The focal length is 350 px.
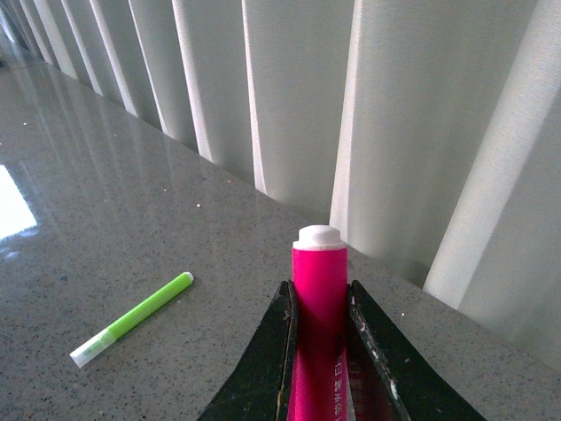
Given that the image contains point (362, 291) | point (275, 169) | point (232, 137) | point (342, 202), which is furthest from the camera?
point (232, 137)

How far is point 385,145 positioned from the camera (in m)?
0.361

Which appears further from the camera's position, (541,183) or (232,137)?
(232,137)

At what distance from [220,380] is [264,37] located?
35.7cm

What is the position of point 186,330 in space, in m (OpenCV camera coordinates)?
(-0.094, 0.120, 0.353)

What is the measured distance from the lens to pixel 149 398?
0.983 feet

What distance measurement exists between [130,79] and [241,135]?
337 mm

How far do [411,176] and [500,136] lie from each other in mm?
128

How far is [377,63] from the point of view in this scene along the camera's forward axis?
31.3 cm

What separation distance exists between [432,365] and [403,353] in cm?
29.8

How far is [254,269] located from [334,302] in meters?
0.331

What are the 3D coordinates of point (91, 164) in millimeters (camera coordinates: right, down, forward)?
(-337, -82, 627)

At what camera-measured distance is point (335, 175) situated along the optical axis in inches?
17.33

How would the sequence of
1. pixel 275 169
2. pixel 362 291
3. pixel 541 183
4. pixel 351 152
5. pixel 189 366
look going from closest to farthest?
pixel 362 291, pixel 541 183, pixel 189 366, pixel 351 152, pixel 275 169

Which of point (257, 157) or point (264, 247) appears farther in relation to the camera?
point (257, 157)

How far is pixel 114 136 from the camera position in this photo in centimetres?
71.6

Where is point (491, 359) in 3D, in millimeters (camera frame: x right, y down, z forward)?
(195, 138, 322)

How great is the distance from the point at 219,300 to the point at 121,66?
1.886 feet

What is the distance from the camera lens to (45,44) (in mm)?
1096

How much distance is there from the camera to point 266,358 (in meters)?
0.068

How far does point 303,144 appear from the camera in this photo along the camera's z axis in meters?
0.465

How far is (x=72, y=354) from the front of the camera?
1.056 feet
